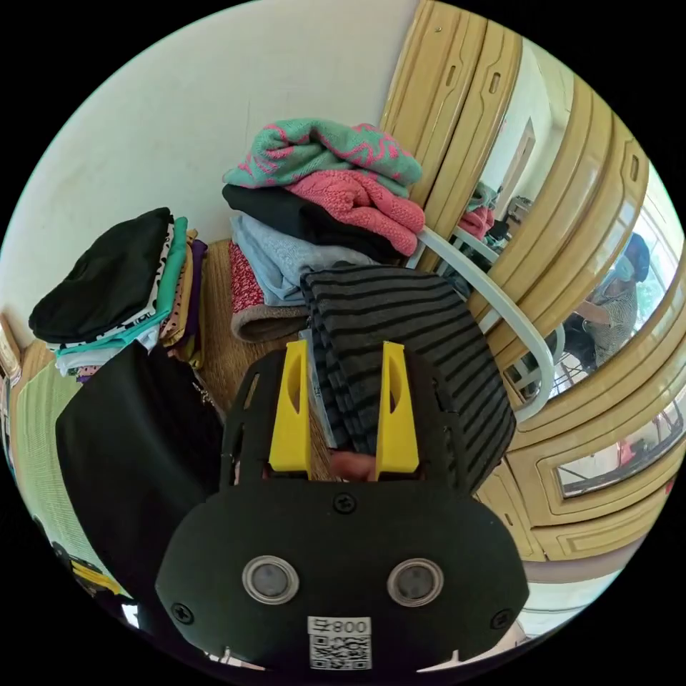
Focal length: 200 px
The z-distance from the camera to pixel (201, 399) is 21.6cm.
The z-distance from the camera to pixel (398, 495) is 4.6cm.
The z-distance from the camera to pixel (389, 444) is 6.6cm.
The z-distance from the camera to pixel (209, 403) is 22.1cm.
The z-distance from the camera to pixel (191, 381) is 22.0cm.
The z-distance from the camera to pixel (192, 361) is 32.1cm.
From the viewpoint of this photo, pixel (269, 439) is 6.5cm away.
